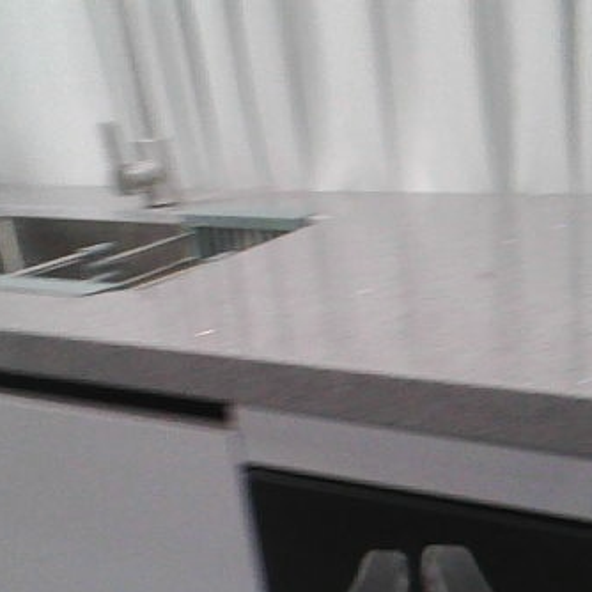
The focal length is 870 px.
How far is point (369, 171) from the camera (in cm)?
127.9
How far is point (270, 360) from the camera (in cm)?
64.0
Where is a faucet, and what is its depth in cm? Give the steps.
Position in the image: (146, 176)
Endpoints: (112, 168), (169, 157)
Size in pixels = √((169 - 112)² + (168 - 157)²) = 58 px
True size ≈ 9.2 cm
Depth = focal length · true size / size in pixels = 870 · 9.2 / 58 = 138.0 cm
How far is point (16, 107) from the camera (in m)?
1.529
